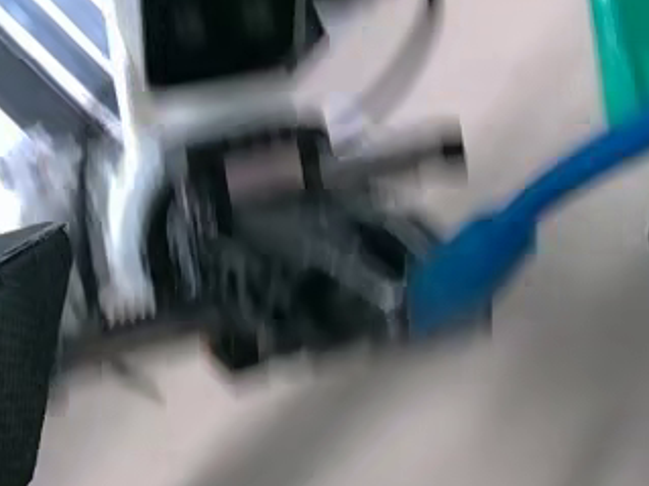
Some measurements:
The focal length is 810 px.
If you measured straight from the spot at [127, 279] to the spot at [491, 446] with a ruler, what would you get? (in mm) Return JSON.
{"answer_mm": 112}
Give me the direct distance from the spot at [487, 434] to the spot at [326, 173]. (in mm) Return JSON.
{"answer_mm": 91}
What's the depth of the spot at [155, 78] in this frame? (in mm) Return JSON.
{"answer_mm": 199}
